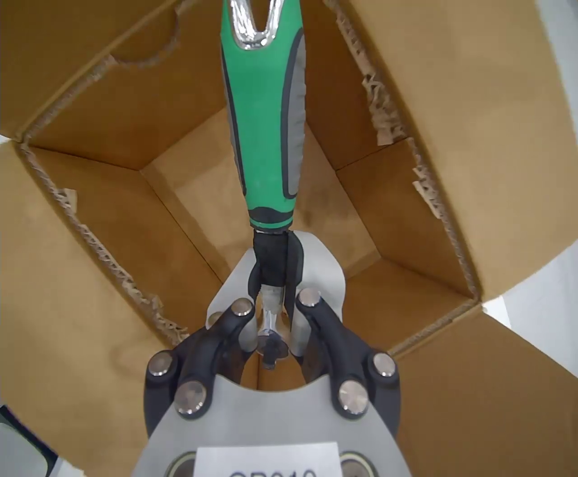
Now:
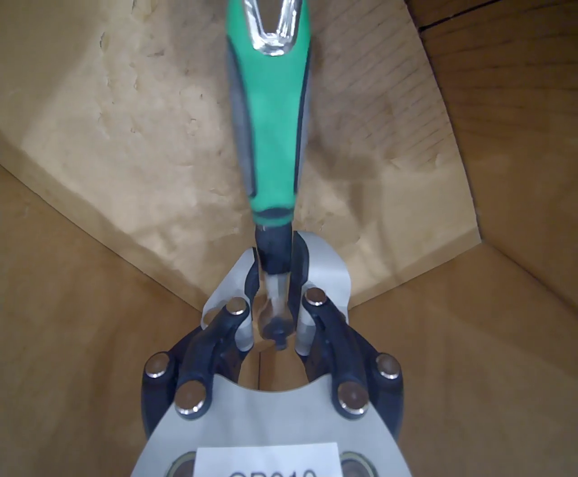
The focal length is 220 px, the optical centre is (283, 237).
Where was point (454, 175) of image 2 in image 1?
[361, 218]
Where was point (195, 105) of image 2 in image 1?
hidden
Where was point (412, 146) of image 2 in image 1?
[340, 204]
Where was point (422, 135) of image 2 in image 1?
[343, 200]
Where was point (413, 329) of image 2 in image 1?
[350, 295]
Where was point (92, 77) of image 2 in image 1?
[217, 167]
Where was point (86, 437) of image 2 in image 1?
[188, 304]
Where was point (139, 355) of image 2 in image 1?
[205, 290]
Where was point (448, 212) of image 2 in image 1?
[362, 237]
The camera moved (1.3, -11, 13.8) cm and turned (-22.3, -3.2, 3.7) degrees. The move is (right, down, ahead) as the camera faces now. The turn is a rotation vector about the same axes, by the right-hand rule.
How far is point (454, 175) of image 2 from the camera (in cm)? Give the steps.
In image 1: (361, 218)
Lens distortion: too large to triangulate
Depth ≈ 13.4 cm
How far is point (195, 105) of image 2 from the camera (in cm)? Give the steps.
In image 1: hidden, so can't triangulate
Depth ≈ 11.0 cm
